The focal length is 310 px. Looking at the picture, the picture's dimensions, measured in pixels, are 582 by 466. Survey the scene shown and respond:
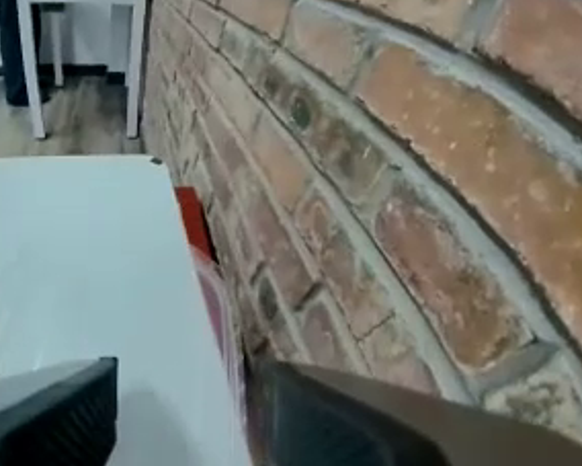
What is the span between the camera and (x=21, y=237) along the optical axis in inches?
5.01

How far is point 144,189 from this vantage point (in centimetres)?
18.6

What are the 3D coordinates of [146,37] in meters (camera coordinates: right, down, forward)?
(-0.609, -0.900, 1.150)

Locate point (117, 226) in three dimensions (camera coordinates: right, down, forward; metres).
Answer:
(-0.098, -0.003, 0.158)

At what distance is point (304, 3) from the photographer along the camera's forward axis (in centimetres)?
24.5

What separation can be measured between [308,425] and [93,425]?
0.060 m

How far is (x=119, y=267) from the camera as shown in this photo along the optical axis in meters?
0.142

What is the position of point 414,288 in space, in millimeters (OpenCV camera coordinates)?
(72, 32, 185)

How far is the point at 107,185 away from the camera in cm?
17.6

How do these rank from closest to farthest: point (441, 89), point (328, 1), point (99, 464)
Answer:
point (99, 464) < point (441, 89) < point (328, 1)

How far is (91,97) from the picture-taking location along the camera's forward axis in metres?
1.595

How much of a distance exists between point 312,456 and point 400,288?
0.131 m

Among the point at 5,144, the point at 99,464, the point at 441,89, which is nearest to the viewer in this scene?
the point at 99,464

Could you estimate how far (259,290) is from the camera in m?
0.353

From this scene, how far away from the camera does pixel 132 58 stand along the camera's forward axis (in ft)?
3.866

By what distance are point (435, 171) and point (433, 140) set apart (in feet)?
0.054

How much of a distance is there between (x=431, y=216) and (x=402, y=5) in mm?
127

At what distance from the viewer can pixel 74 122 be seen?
1.372 meters

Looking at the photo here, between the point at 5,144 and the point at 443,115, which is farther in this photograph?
the point at 5,144

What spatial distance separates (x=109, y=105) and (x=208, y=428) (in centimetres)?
201.9

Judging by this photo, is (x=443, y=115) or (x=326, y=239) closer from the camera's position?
(x=443, y=115)

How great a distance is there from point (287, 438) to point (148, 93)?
1323 mm

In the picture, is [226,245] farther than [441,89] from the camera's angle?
Yes
